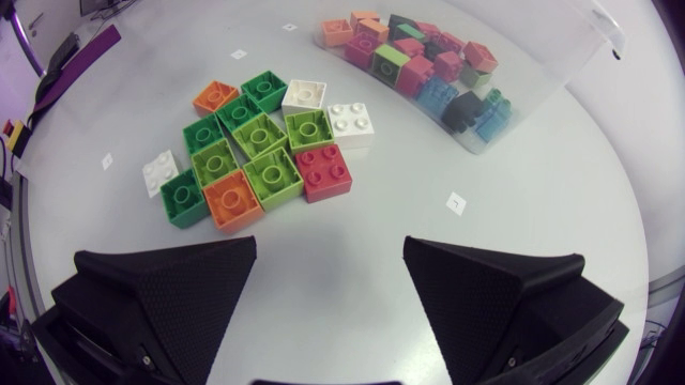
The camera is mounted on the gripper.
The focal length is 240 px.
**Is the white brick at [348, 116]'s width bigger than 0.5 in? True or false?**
True.

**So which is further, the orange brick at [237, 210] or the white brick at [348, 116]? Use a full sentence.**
Of the orange brick at [237, 210] and the white brick at [348, 116], the more distant from the viewpoint is the white brick.

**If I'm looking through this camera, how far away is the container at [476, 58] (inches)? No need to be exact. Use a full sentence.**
The container at [476, 58] appears at a camera distance of 5 in.

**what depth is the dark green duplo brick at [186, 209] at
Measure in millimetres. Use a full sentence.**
The depth of the dark green duplo brick at [186, 209] is 150 mm.

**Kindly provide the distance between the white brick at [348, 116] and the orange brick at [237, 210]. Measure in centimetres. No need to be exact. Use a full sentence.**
Measured point to point, the white brick at [348, 116] and the orange brick at [237, 210] are 11 cm apart.

